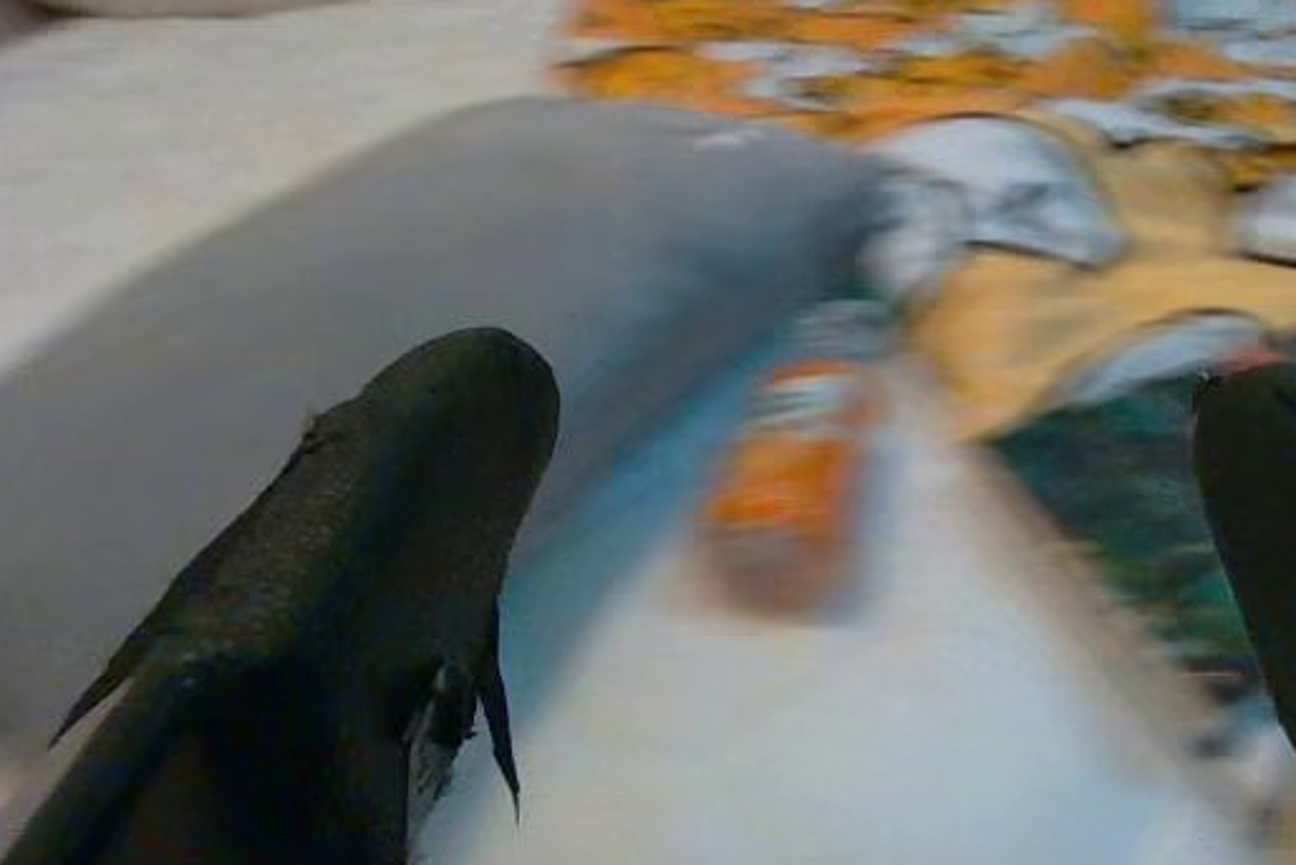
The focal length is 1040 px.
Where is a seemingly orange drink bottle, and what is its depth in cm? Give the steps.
Position in the image: (777, 515)
Edges: (740, 441), (860, 462)
Size in the image = sqrt((860 - 740)**2 + (462 - 441)**2) = 122 px
Actual size ~ 4.7 cm
Distance = focal length * actual size / size in the image = 1040 * 4.7 / 122 = 40.1 cm
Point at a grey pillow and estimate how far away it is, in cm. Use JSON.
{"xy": [641, 238], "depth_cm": 41.9}
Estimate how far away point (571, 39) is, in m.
1.013
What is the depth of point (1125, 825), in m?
0.324
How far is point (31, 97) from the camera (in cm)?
101.1
